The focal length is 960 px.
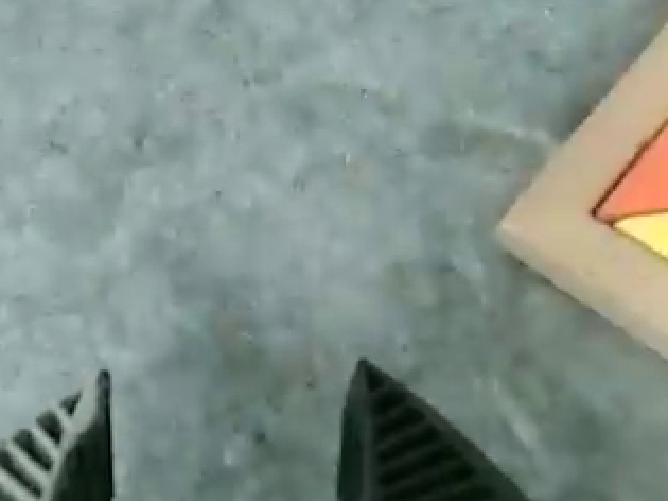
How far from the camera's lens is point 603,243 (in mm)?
139

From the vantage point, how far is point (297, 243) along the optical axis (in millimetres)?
150

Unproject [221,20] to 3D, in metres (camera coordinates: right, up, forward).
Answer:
(-0.019, 0.040, 0.165)

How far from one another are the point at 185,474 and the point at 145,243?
3.7cm

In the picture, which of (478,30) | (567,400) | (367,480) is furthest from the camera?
(478,30)

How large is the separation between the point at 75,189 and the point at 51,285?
0.055ft

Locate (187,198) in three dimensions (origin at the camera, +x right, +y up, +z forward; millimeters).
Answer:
(-23, 8, 154)

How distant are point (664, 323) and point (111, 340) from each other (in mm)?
78

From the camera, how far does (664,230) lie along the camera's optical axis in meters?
0.138

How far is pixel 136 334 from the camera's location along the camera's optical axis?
0.484ft

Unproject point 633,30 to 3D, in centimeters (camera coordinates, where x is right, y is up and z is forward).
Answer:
(4.5, 3.4, 15.6)

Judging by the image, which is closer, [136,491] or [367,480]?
[367,480]

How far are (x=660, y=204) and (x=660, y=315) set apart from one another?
1.5 centimetres

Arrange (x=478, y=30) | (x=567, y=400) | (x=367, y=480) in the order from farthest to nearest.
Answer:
(x=478, y=30) > (x=567, y=400) > (x=367, y=480)

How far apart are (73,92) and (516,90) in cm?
7.4

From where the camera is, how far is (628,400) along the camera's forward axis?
138 millimetres

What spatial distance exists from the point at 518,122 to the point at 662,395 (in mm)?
44

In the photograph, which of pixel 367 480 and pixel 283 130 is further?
pixel 283 130

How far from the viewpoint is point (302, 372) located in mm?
143

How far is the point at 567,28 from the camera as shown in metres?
0.157

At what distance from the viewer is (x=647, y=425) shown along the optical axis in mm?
137

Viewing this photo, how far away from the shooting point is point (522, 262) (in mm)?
145
